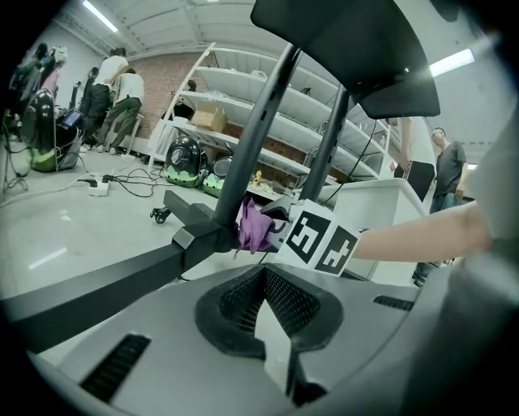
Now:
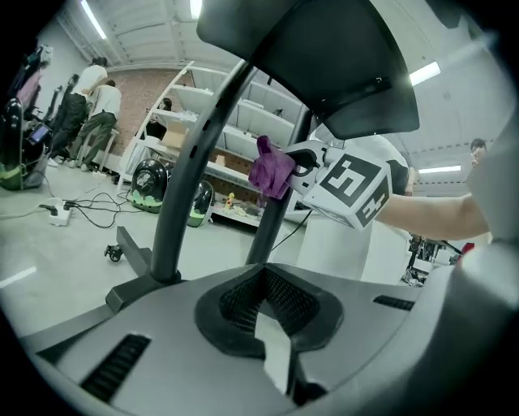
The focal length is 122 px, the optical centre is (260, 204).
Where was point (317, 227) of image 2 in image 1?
[346, 201]
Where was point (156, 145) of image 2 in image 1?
[185, 125]
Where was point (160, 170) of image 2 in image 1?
[194, 147]
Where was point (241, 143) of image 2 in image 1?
hidden
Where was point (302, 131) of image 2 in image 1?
[340, 108]
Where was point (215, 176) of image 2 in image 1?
hidden
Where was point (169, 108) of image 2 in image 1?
[193, 89]
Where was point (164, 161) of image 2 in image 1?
[193, 139]
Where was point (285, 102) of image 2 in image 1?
[311, 80]
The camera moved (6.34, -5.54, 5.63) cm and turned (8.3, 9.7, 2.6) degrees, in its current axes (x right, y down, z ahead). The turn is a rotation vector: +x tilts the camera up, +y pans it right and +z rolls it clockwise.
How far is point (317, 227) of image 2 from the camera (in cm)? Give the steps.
Same point in image 1: (346, 201)
Lens distortion: too large to triangulate
Depth ~ 48.6 cm
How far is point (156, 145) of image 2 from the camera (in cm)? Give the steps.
Same point in image 1: (185, 125)
Lens distortion: too large to triangulate
Depth ~ 101.8 cm
